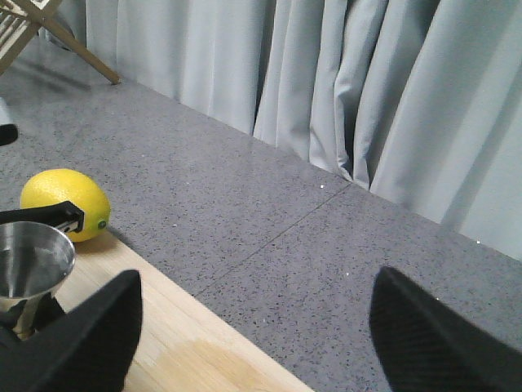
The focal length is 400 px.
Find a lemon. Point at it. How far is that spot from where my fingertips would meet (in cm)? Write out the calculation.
Where the fingertips would meet: at (266, 296), depth ≈ 11.7 cm
Lemon: at (57, 185), depth ≈ 35.5 cm
Ahead = object depth - fingertip depth = 35.5 - 11.7 = 23.8 cm
Right of the fingertips ≈ -18.3 cm
Down from the fingertips ≈ -3.3 cm
Straight-line distance = √(ahead² + right² + down²) = √(23.8² + (-18.3)² + (-3.3)²) = 30.2 cm
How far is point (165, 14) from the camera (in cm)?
73.4
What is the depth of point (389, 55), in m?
0.50
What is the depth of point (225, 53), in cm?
67.9
